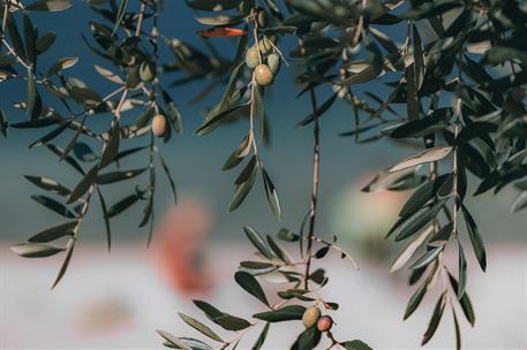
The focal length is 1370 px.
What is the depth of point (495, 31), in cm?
106.4
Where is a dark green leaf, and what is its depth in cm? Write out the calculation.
Position in the image: (475, 238)
Endpoints: (464, 205), (486, 268)
Size in the image = sqrt((486 - 464)^2 + (268 - 205)^2) = 67 px
True size: about 5.5 cm
Distance from the camera = focal length * true size / size in the image = 1370 * 5.5 / 67 = 112.5 cm
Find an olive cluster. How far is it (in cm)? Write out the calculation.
Position in the image: (263, 53)
Endpoints: (260, 8), (265, 85)
Size in the image = sqrt((265 - 260)^2 + (85 - 8)^2) = 77 px
True size: about 6.6 cm
Distance from the camera = focal length * true size / size in the image = 1370 * 6.6 / 77 = 117.4 cm
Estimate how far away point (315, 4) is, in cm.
98.3
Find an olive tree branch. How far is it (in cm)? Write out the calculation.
Position in the image: (315, 187)
Endpoints: (306, 288), (313, 88)
Size in the image = sqrt((313 - 306)^2 + (288 - 88)^2) = 200 px
True size: about 18.6 cm
Distance from the camera = focal length * true size / size in the image = 1370 * 18.6 / 200 = 127.4 cm
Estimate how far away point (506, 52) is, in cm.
99.9
